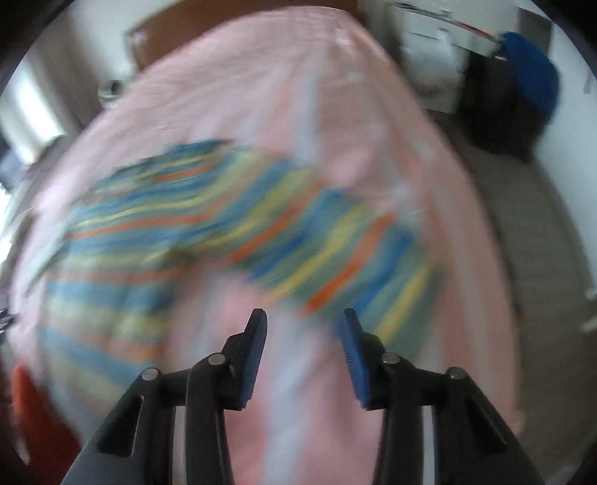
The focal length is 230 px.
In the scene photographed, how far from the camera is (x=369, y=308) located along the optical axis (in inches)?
6.86

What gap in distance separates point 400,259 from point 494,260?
0.461 ft

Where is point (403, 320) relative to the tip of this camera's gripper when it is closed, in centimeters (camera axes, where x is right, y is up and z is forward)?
(8.0, -1.5, 3.5)

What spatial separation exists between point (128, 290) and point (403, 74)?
1.509m

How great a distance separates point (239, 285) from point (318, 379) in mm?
108

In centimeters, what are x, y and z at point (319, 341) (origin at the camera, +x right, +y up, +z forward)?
(1.5, -6.7, 17.0)

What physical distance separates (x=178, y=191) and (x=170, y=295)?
0.154 m

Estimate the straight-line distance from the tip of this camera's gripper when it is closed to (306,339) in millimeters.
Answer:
52

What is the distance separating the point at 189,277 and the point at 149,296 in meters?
0.056

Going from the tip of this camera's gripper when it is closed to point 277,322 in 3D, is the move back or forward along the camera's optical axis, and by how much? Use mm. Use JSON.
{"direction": "forward", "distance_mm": 54}

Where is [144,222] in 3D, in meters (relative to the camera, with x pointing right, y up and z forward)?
(-0.220, 0.048, 0.266)

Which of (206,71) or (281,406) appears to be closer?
(281,406)

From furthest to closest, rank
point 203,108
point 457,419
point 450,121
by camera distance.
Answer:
1. point 450,121
2. point 203,108
3. point 457,419

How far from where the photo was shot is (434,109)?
3.548ft

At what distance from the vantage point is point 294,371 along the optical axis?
162mm

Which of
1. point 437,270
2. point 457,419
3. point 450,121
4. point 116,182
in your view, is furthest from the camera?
point 450,121

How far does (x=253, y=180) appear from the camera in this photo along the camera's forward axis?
0.260 metres

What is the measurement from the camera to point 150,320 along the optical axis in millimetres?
197

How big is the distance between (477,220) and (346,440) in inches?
11.08

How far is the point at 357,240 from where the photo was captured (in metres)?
0.202

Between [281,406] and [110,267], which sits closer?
[281,406]

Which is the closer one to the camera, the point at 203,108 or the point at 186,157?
the point at 186,157

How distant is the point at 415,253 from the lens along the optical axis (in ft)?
0.618

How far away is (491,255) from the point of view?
0.656 feet

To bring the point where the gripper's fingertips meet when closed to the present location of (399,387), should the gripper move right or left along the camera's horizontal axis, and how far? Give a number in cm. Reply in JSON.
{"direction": "right", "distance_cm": 3.0}

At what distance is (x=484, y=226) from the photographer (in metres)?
0.218

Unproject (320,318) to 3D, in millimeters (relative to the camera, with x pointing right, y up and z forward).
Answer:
(16, -49, 178)
